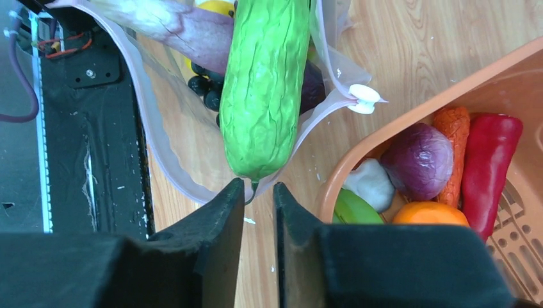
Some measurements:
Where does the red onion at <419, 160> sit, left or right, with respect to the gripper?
right
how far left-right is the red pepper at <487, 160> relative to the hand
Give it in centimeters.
right 23.0 centimetres
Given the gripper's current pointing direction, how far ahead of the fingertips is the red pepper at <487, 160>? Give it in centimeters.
9.1 centimetres
